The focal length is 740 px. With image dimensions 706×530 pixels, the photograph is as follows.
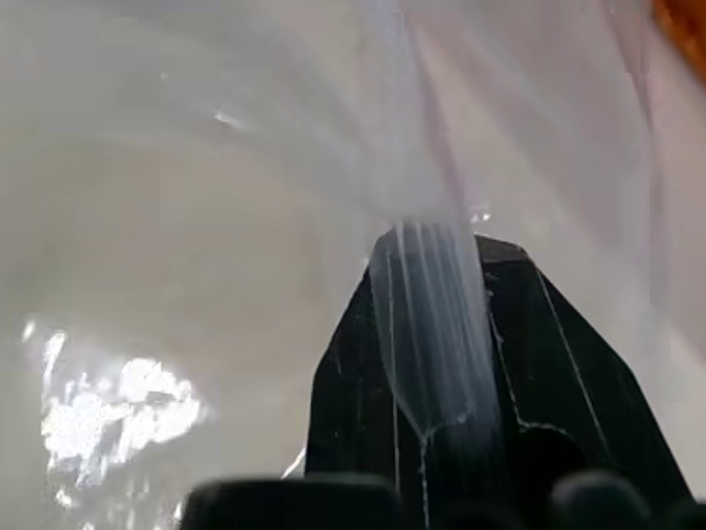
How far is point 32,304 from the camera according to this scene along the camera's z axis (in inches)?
5.52

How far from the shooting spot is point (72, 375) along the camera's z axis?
0.137 m

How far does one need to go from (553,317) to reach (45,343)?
9.8 centimetres

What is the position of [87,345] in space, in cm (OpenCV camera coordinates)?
(-4.9, 1.5, 14.0)

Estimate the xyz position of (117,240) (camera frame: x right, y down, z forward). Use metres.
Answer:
(-0.047, -0.005, 0.151)

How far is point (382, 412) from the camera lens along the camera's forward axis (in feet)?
0.228

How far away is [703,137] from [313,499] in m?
0.254

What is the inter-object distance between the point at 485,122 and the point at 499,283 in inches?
5.35

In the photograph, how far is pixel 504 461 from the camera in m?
0.068

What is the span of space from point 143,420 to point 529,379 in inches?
3.48

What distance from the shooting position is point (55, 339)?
0.139 metres

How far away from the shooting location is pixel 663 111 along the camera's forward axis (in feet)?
0.850

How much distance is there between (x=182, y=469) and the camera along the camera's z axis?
135mm

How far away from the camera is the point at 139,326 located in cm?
14.4

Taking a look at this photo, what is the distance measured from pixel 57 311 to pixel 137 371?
19mm

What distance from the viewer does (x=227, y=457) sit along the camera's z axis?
0.455 ft

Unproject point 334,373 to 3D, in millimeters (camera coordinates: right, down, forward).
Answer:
(-2, 11, 74)
